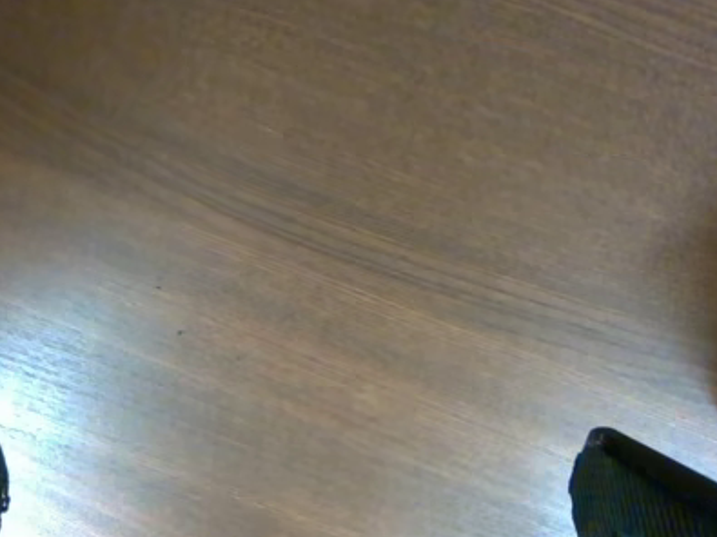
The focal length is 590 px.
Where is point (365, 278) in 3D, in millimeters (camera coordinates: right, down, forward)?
(3, 6, 358)

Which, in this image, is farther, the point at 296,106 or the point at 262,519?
the point at 262,519

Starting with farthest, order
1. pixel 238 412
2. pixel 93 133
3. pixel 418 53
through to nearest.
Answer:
1. pixel 238 412
2. pixel 93 133
3. pixel 418 53

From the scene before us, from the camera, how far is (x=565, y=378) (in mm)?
364

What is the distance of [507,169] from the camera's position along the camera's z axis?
339 millimetres

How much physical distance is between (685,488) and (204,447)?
1.179 feet

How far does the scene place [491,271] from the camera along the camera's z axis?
35.3cm

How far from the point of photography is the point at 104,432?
0.395m

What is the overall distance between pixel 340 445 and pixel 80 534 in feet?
0.686

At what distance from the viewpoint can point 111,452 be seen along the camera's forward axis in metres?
0.398

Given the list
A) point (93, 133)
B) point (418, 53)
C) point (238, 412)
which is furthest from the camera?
point (238, 412)

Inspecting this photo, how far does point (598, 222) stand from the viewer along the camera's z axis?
0.342 metres

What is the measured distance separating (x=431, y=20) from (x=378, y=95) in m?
0.048

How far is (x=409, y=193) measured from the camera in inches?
13.59

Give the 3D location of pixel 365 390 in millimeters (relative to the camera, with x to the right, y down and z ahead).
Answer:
(3, 76, 374)

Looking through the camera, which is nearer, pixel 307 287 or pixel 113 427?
pixel 307 287

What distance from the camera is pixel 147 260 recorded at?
0.365 metres

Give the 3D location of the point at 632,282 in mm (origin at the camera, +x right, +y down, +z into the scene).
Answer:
(153, 7, 349)

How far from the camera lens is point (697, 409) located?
36.3 centimetres

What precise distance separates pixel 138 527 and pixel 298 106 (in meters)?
0.313

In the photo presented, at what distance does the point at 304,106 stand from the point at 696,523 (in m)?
0.301

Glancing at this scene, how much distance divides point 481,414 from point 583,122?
0.180 meters
